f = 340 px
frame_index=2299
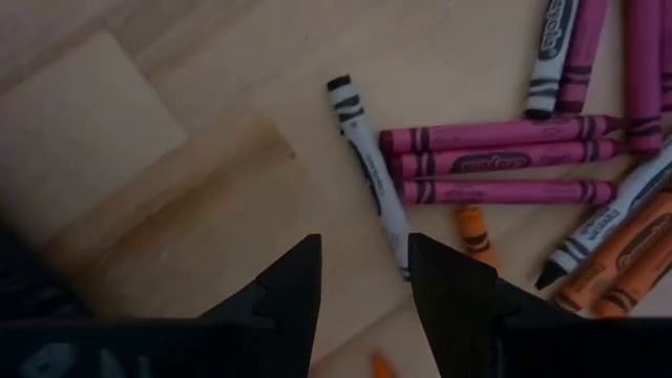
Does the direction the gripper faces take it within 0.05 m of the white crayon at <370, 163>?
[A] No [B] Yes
B
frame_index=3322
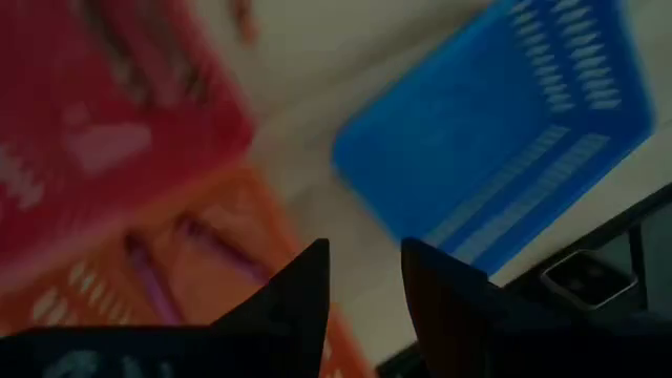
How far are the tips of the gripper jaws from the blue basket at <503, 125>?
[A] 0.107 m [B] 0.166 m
B
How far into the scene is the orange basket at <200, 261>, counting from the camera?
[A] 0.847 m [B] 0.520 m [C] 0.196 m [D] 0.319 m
C
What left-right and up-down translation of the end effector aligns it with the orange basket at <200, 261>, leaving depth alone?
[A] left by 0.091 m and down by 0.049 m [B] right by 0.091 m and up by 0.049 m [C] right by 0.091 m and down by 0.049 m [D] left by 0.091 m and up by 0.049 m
A
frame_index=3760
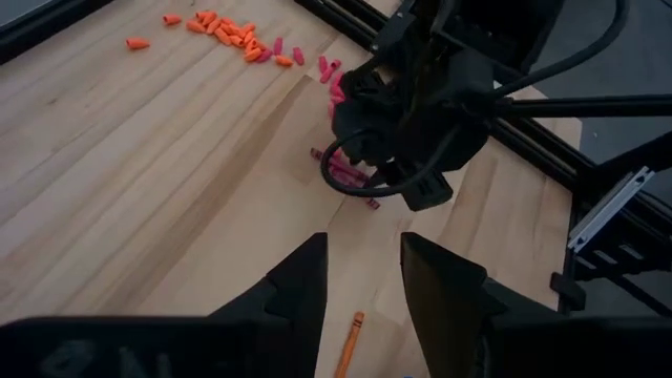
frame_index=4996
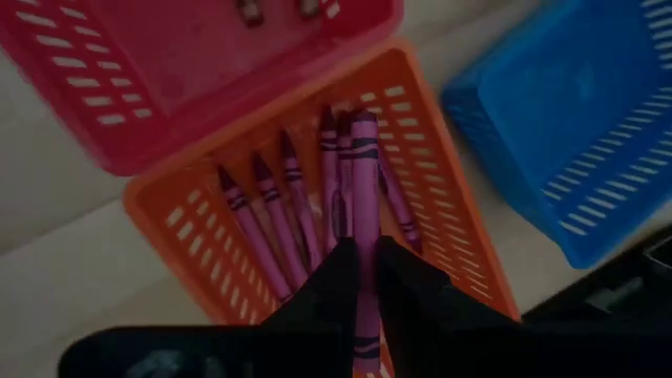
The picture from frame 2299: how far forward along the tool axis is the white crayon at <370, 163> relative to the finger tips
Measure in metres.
0.015 m
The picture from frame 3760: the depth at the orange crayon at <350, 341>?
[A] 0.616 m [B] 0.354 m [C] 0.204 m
B
